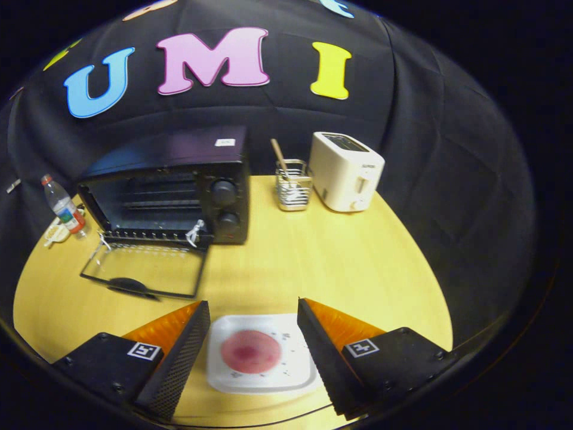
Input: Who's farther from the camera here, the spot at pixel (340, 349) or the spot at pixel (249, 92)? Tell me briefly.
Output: The spot at pixel (249, 92) is deeper.
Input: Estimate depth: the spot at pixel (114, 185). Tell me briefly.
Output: The camera is 12.2 inches from the spot at pixel (114, 185).
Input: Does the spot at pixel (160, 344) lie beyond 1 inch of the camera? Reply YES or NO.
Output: YES.
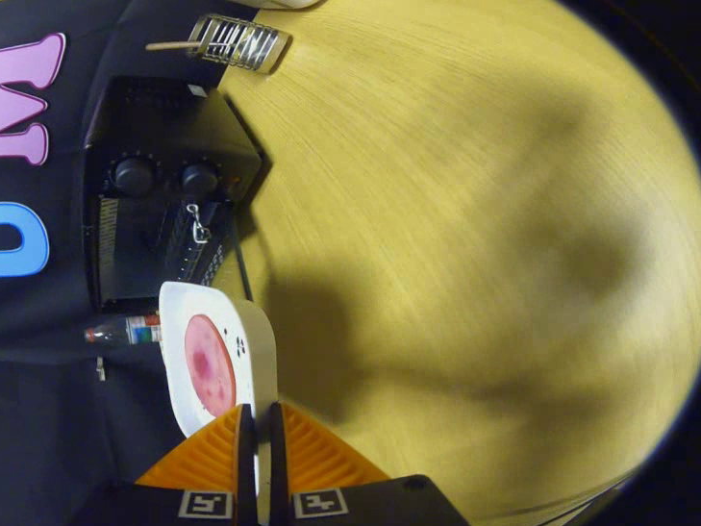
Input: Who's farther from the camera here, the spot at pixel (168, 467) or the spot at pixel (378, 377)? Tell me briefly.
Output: The spot at pixel (378, 377) is deeper.
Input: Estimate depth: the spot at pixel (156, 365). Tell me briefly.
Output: The camera is 39.5 inches from the spot at pixel (156, 365).
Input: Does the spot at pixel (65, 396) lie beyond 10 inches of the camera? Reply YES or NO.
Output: YES.
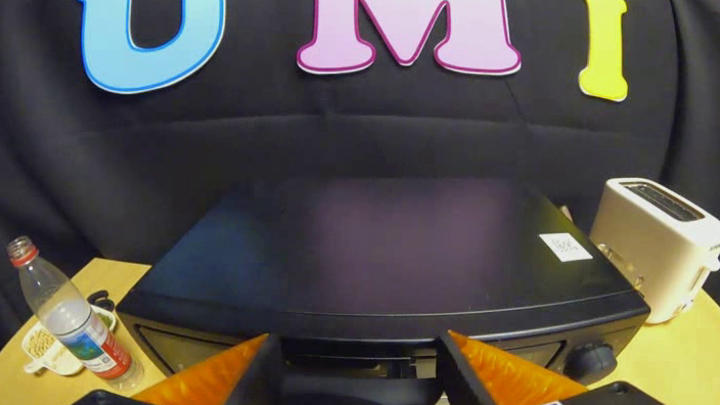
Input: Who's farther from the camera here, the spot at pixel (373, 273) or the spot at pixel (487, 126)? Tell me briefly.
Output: The spot at pixel (487, 126) is deeper.
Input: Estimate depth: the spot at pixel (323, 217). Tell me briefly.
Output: The camera is 10.2 inches from the spot at pixel (323, 217).
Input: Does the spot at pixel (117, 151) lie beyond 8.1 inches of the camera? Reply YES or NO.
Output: YES.
